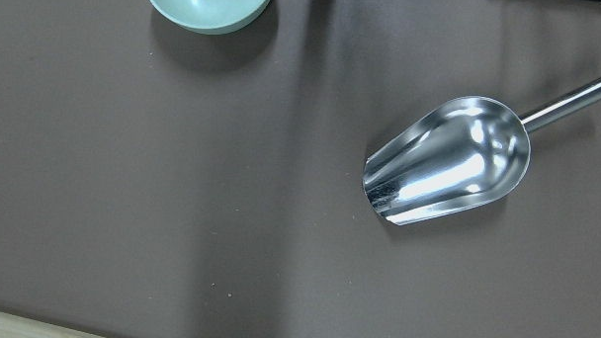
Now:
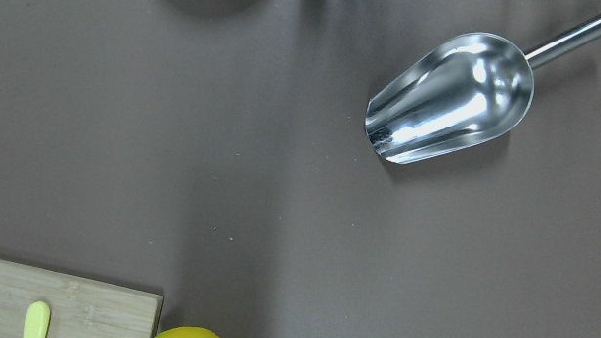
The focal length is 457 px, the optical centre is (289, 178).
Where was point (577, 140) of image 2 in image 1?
[576, 199]
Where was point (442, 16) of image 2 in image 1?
[440, 73]
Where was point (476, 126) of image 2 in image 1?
[475, 188]
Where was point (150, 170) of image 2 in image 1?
[150, 225]
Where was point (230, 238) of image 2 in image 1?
[229, 294]
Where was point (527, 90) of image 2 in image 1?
[524, 153]
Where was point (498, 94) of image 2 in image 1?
[496, 155]
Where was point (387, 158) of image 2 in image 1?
[386, 217]
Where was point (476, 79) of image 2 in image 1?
[474, 139]
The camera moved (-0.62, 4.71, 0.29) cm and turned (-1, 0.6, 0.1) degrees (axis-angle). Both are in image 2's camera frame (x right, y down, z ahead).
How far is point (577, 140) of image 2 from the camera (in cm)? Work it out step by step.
Same point in image 1: (576, 199)
Lens distortion: small
Without the rotation = (576, 199) rotated by (1, -0.6, -0.1) degrees = (569, 190)
Disparity in y = 190 - 140 = 50 px
Pixels from centre = 190 - 178 = 12 px
Depth = (focal length * move down - pixels from centre * move ahead) / disparity = (457 * 4.71 - 12 * 0.29) / 50 = (2152.47 - 3.48) / 50 = 2148.99 / 50 = 43.0 cm
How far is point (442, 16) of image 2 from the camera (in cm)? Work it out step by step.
Same point in image 1: (440, 73)
Lens distortion: small
Without the rotation = (440, 73) rotated by (1, -0.6, -0.1) degrees = (435, 65)
Disparity in y = 65 - 16 = 49 px
Pixels from centre = 65 - 178 = -113 px
Depth = (focal length * move down - pixels from centre * move ahead) / disparity = (457 * 4.71 - (-113) * 0.29) / 49 = (2152.47 - (-32.77)) / 49 = 2185.24 / 49 = 44.6 cm
